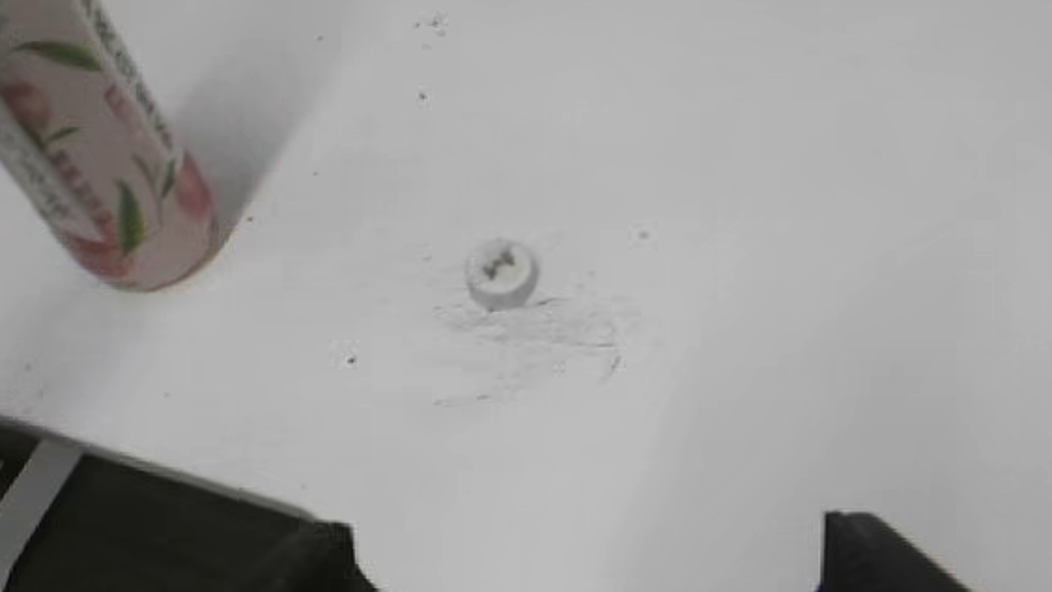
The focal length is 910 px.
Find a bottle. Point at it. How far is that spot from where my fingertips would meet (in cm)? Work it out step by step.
Where the fingertips would meet: at (593, 587), depth ~ 12.1 cm
Bottle: at (98, 159), depth ~ 34.6 cm
Forward = object depth - fingertip depth = 34.6 - 12.1 = 22.5 cm
Right of the fingertips ~ -18.7 cm
Down from the fingertips ~ -11.4 cm
Total distance = sqrt(forward**2 + right**2 + down**2) = sqrt(22.5**2 + (-18.7)**2 + (-11.4)**2) = 31.4 cm
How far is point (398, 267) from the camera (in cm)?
41.3
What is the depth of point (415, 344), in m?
0.394
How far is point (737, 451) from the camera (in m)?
0.368
